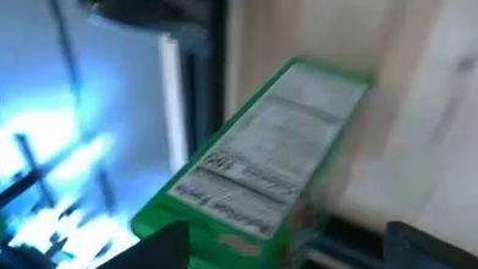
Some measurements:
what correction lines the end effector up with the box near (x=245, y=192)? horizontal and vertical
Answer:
left by 14 millimeters, then up by 4 millimeters
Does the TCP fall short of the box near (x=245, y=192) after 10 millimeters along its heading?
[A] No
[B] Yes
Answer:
B
